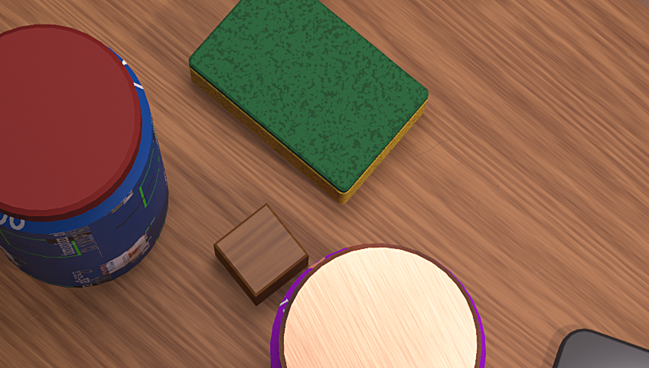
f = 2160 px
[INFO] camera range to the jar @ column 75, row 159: 80.1 centimetres
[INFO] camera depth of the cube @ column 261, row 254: 92.2 centimetres
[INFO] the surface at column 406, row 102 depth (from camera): 93.4 centimetres
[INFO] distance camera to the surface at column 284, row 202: 95.6 centimetres
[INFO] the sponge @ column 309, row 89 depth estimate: 93.5 centimetres
